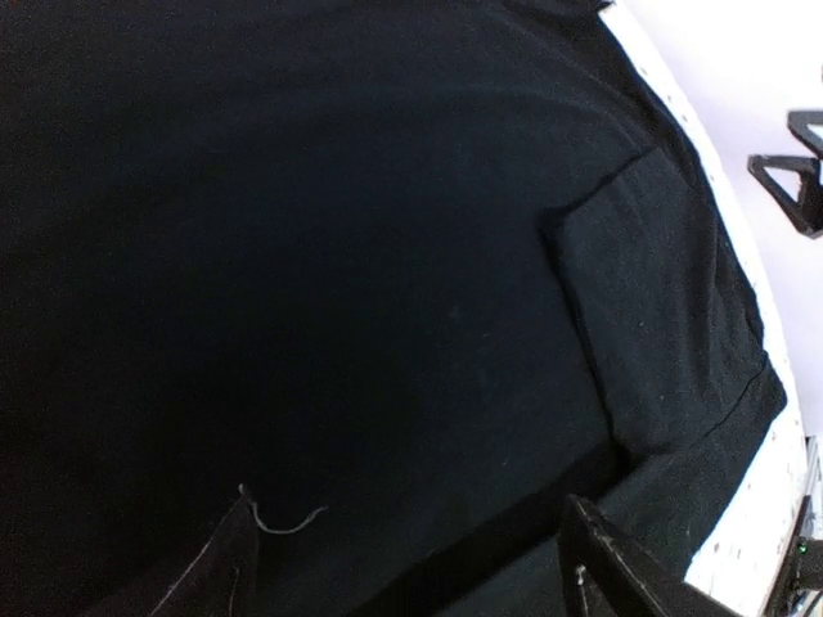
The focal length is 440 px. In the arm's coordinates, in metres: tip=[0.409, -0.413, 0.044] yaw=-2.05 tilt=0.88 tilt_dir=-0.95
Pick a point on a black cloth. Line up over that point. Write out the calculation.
Black cloth: pixel (280, 283)
Where the gripper would land: (353, 505)
Gap right in the picture ≈ -0.025 m
Gap up in the picture ≈ 0.066 m
Picture right, in the arm's axes = (cos(yaw), sin(yaw)) = (cos(-2.05), sin(-2.05)) = (-0.461, -0.887)
Picture up, in the arm's axes = (-sin(yaw), cos(yaw)) = (0.887, -0.461)
Move = gap right × picture right + gap up × picture up = -0.025 × (-0.461, -0.887) + 0.066 × (0.887, -0.461) = (0.070, -0.008) m
Goal = tip + move = (0.409, -0.413) + (0.070, -0.008) = (0.479, -0.421) m
Length of the move = √(0.070² + (-0.008)²) = 0.070 m
Lined up before moving (within 0.02 m)? 0.070 ≥ 0.02, so no
